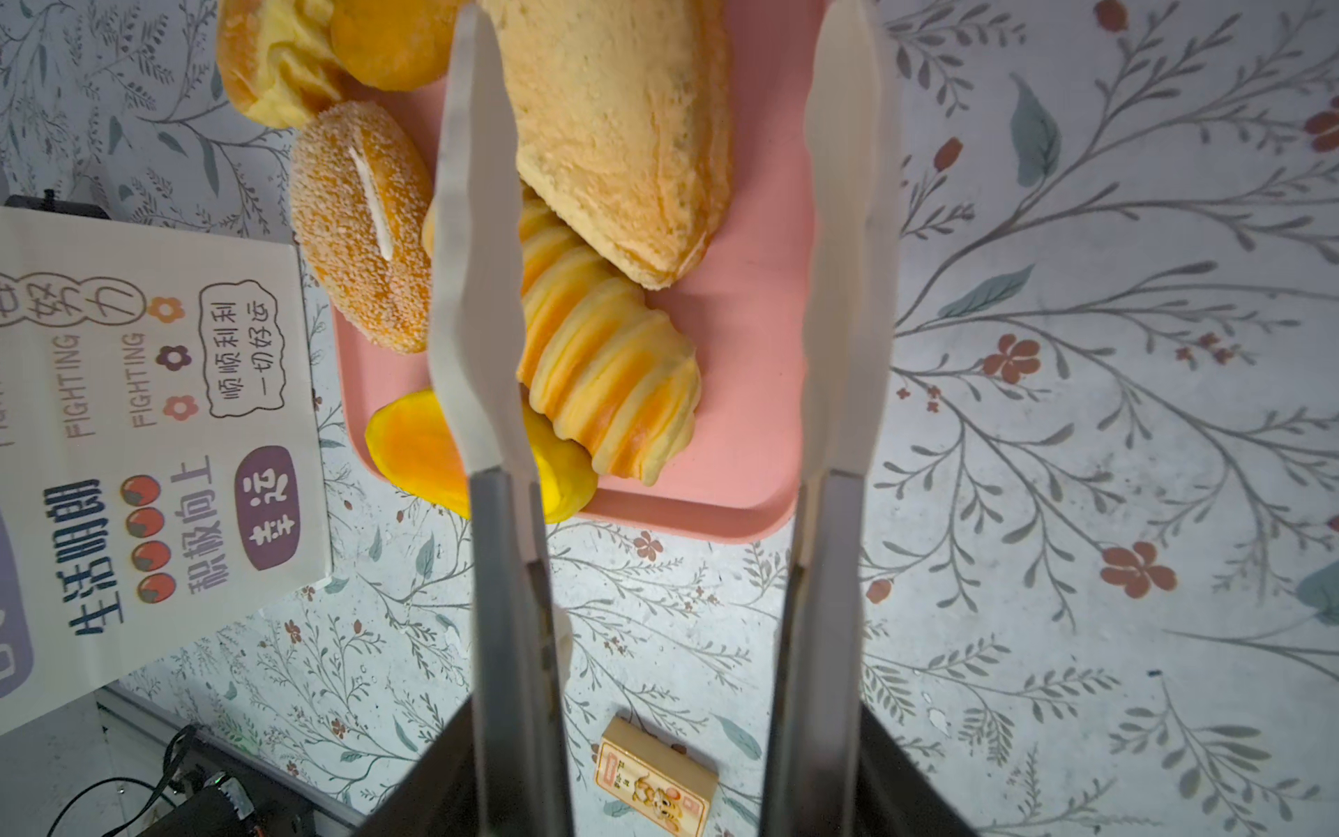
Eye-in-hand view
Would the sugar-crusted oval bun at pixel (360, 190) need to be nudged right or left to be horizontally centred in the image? right
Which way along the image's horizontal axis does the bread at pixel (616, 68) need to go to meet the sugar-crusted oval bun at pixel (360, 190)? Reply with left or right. left
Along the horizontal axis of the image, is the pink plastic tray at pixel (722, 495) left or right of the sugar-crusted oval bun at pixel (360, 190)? right
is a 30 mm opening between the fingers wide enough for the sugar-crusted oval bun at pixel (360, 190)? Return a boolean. false
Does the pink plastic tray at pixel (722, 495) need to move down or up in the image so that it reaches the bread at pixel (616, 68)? up
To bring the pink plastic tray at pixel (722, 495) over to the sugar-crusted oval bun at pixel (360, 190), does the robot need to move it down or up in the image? up
